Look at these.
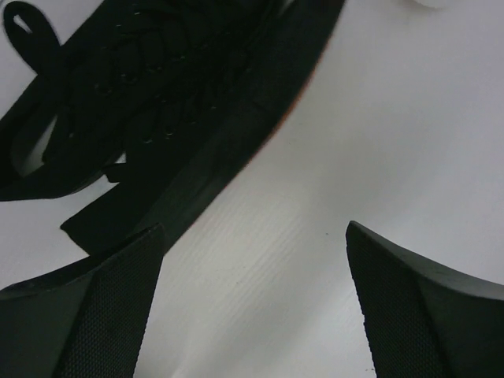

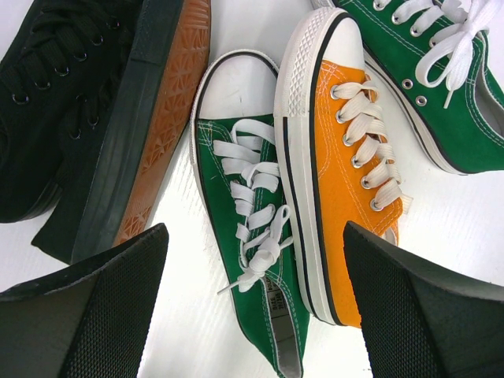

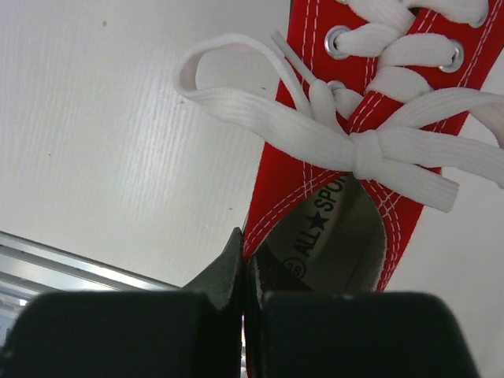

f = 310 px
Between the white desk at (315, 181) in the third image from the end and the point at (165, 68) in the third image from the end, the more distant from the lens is the white desk at (315, 181) in the third image from the end.
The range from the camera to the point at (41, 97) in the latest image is 10.0 inches.
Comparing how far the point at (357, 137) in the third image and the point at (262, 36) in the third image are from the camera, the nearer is the point at (357, 137) in the third image.
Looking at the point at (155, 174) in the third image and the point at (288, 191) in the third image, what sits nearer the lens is the point at (288, 191) in the third image.
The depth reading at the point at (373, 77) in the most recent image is 4.3 inches.
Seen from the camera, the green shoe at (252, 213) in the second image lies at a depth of 8.8 inches.
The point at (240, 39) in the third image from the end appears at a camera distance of 7.6 inches.
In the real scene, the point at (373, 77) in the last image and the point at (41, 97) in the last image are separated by 10.4 inches, point to point.
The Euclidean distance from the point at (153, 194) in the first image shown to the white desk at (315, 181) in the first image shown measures 5.5 inches.
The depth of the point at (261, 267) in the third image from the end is 11.1 inches.
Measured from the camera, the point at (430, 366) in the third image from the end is 3.0 inches away.
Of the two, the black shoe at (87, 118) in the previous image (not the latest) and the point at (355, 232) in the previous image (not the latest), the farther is the black shoe at (87, 118) in the previous image (not the latest).
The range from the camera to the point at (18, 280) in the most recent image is 11.8 inches.
